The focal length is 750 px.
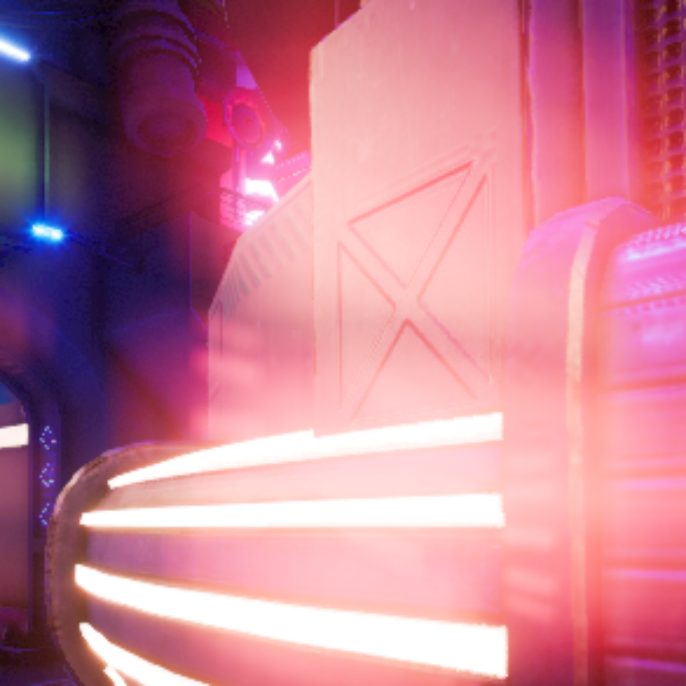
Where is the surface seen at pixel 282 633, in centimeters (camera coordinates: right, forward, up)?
(-9, 104, -42)

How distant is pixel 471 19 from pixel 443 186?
0.78 ft

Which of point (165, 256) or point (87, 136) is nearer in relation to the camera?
point (165, 256)

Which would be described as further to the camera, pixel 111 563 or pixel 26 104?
pixel 26 104

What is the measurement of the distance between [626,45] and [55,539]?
193cm

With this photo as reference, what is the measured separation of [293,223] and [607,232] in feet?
3.91

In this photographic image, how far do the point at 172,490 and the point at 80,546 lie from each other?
0.82 metres

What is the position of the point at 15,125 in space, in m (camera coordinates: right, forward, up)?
(-9.50, 24.58, 6.06)

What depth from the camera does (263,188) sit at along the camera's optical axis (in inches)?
2511

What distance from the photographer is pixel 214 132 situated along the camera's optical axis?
52.3 meters

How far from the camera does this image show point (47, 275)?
25.0 meters

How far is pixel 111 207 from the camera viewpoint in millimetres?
27128

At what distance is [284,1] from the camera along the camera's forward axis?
3913 mm

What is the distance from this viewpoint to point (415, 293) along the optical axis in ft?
4.06

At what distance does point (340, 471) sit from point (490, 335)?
0.97 feet

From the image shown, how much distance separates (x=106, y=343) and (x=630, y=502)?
86.7 ft

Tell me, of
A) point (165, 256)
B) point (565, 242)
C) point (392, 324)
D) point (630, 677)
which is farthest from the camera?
point (165, 256)

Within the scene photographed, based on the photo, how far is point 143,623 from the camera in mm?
1508

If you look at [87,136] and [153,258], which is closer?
[153,258]

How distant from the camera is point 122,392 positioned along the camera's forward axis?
25971 millimetres

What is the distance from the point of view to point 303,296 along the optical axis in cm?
184

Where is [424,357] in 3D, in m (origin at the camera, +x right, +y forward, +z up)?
(0.13, 1.20, -0.03)

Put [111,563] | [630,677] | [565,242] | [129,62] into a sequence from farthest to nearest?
1. [129,62]
2. [111,563]
3. [565,242]
4. [630,677]
